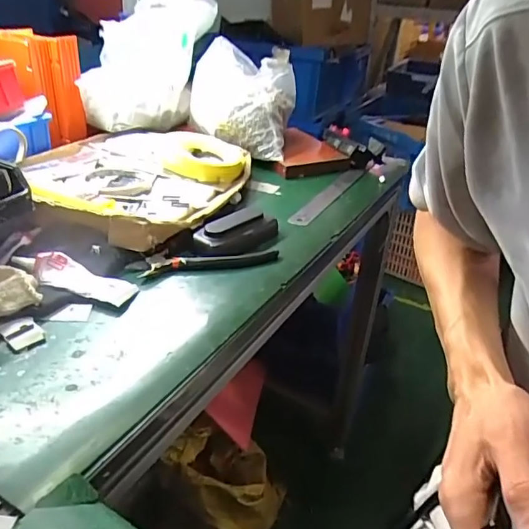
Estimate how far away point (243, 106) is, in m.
0.726
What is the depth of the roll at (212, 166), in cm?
68.2
